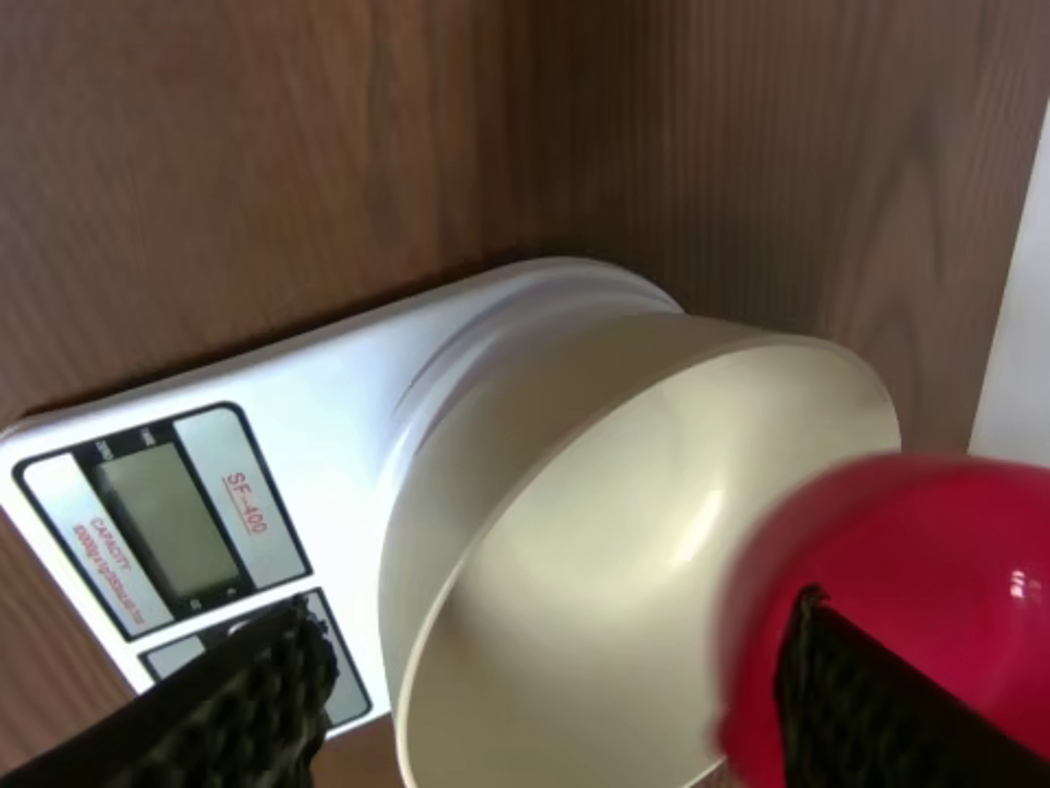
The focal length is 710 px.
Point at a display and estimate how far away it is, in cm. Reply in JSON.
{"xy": [145, 478], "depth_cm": 18.8}
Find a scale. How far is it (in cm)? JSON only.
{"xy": [197, 491], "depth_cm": 19.6}
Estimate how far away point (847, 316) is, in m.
0.341
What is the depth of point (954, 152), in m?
0.329
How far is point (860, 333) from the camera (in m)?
0.353
